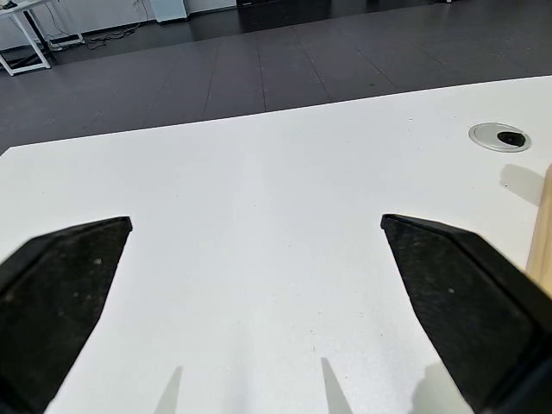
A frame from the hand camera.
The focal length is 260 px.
The surface at column 15, row 238 lies at a distance from the surface at column 475, row 346 of about 41.8 cm.
The surface at column 268, row 343 lies at a distance from the surface at column 63, row 262 of about 14.7 cm.
The surface at column 240, row 220 lies at a distance from the surface at column 53, row 356 of about 20.9 cm.
